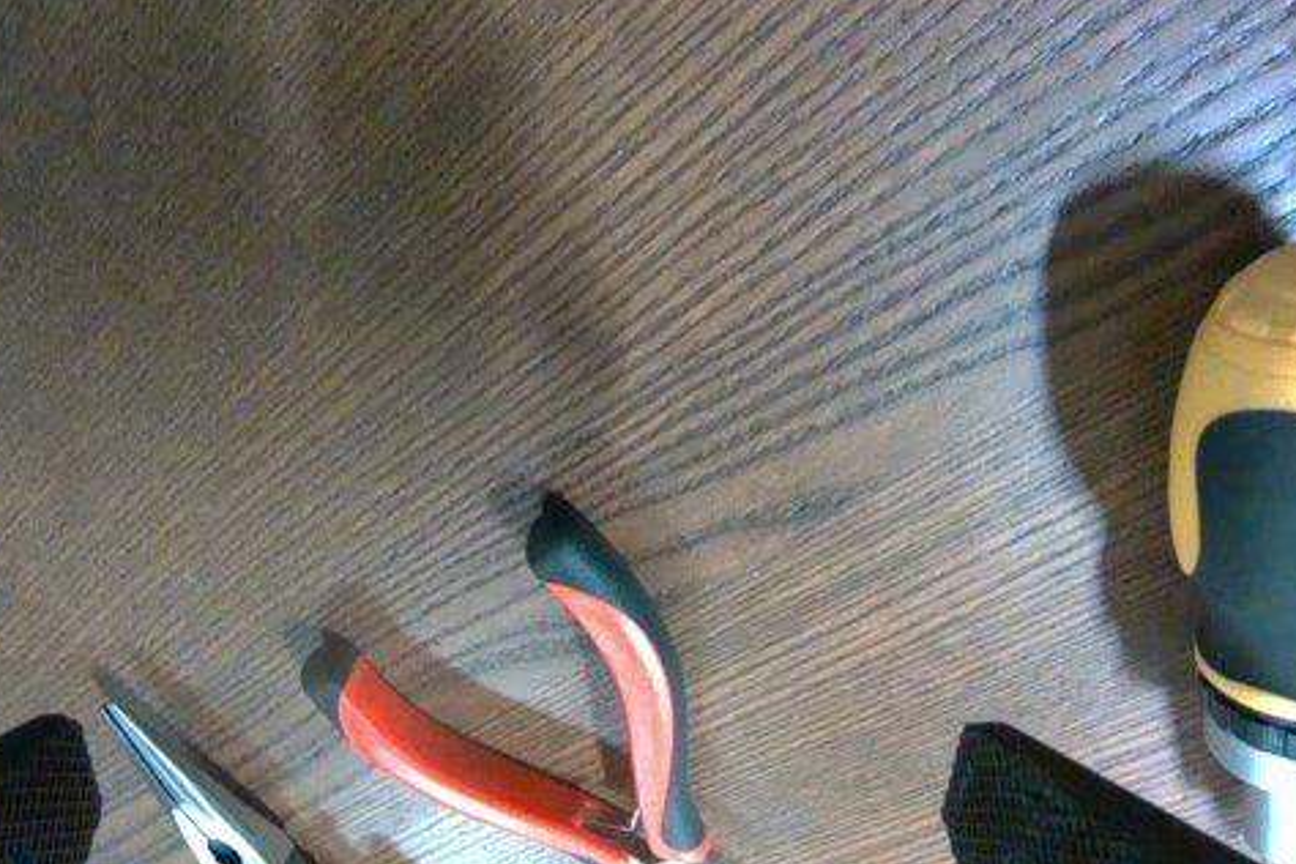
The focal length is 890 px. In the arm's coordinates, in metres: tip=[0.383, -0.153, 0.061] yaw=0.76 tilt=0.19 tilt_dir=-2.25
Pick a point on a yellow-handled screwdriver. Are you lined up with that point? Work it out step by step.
Yellow-handled screwdriver: pixel (1294, 529)
Going straight down, the gripper lands at: (596, 468)
Offset right in the picture ≈ 0.091 m
Offset up in the picture ≈ 0.014 m, ignoring height (the point only appears below the landing spot because of the viewpoint)
Picture right, in the arm's axes = (cos(yaw), sin(yaw)) = (cos(0.76), sin(0.76)) = (0.725, 0.689)
Picture up, in the arm's axes = (-sin(yaw), cos(yaw)) = (-0.689, 0.725)
Move = offset right · picture right + offset up · picture up = 0.091 · (0.725, 0.689) + 0.014 · (-0.689, 0.725) = (0.056, 0.073) m
Target = tip + move = (0.383, -0.153) + (0.056, 0.073) = (0.439, -0.080) m
Length of the move = √(0.056² + 0.073²) = 0.092 m
Lined up (within 0.02 m)? 0.092 ≥ 0.02, so no
